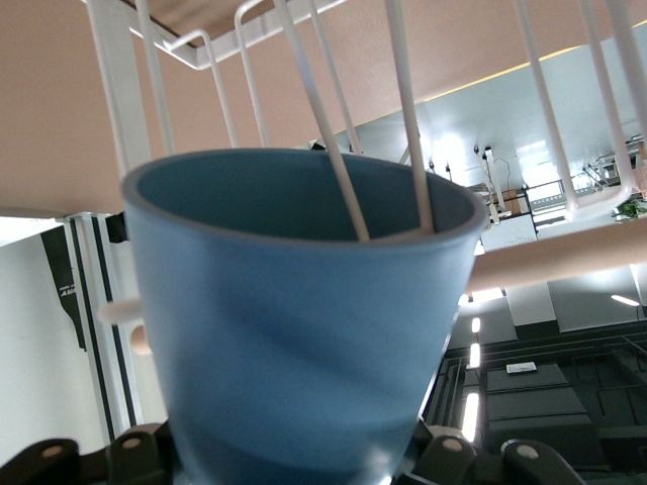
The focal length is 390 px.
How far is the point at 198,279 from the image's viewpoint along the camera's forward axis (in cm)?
7.0

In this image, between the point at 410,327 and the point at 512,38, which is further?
the point at 512,38

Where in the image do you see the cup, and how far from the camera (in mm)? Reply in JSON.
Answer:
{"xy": [303, 332], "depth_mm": 73}

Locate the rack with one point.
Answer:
(321, 121)

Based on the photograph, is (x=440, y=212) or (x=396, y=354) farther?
(x=440, y=212)

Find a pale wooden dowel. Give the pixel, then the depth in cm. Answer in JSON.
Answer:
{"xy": [546, 258], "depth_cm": 11.9}

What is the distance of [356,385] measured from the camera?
3.21 inches

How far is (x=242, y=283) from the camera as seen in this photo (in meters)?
0.069

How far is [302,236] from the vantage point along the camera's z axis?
0.127m

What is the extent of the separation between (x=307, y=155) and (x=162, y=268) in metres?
0.060

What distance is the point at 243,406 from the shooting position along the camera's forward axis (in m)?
0.083

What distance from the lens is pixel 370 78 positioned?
0.339 m

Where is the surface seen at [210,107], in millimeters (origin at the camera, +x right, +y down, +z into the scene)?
(-97, -116, 326)

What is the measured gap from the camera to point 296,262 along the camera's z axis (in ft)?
0.218

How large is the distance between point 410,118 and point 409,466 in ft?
0.327

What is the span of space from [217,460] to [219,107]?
0.297 m

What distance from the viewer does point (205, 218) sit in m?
0.111

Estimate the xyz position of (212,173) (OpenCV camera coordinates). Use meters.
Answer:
(-0.031, -0.020, 0.108)

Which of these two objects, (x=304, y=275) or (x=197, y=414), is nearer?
(x=304, y=275)

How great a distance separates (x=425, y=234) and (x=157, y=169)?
69 mm
